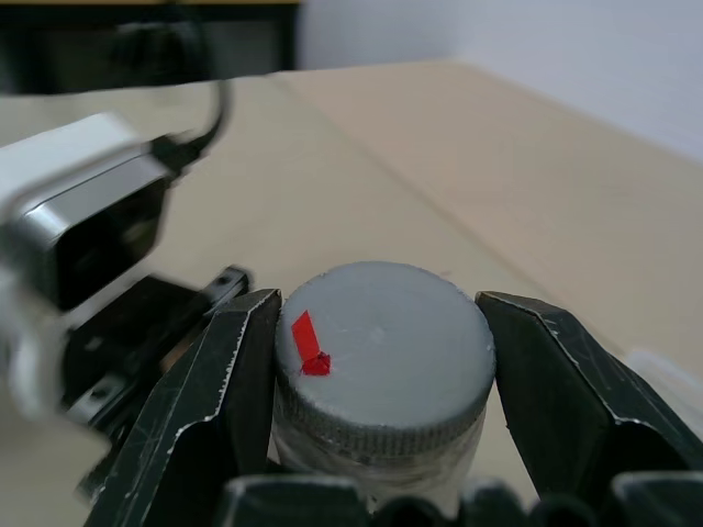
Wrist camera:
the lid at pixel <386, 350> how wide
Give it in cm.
~4cm
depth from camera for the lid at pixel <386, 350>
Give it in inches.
~3in
